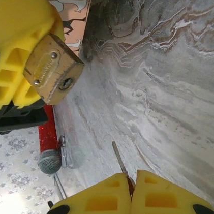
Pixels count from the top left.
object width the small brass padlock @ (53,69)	3 cm
